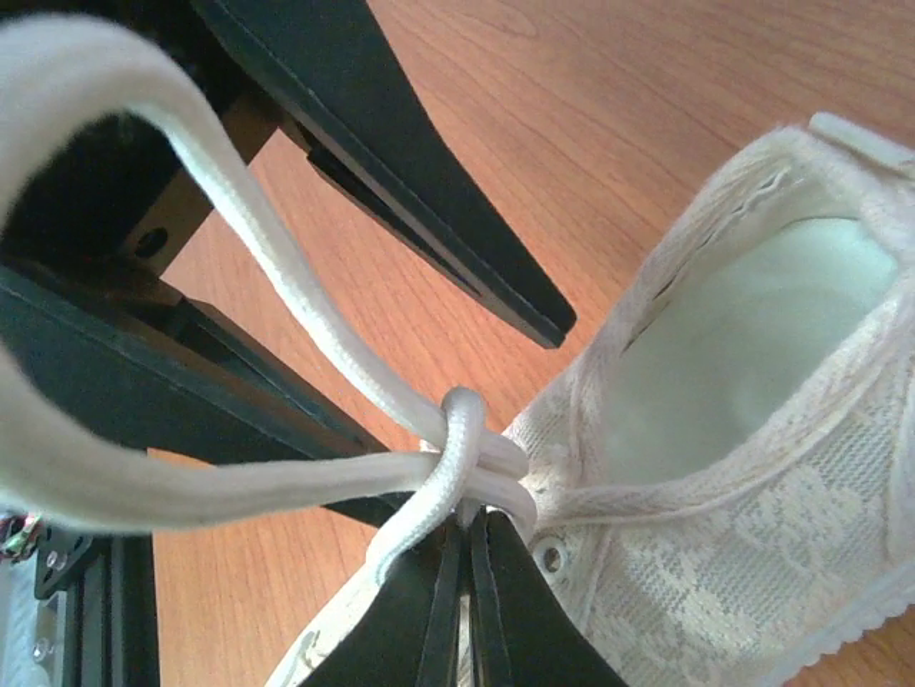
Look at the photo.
- From the viewpoint of someone looking back toward the camera, is the sole at (884,590) left of the sneaker at (719,480)?
= yes
- With the camera turned upside down around its lens axis, which side of the sole at (884,590) would the sneaker at (719,480) be on, right or left?
= right
- If y counts upward from the bottom of the image, does max(y of the knot at (455,480), y of the sole at (884,590)) equal the y of the knot at (455,480)?
= yes
